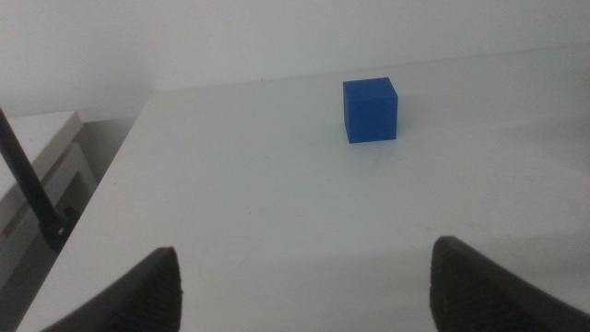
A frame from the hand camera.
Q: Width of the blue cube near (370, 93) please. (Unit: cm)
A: Approx. 5.3 cm.
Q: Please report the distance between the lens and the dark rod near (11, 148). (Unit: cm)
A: Approx. 43.8 cm.
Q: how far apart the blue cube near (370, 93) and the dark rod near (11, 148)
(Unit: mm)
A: Approx. 378 mm.
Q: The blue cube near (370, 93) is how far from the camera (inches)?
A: Approx. 16.8 in.
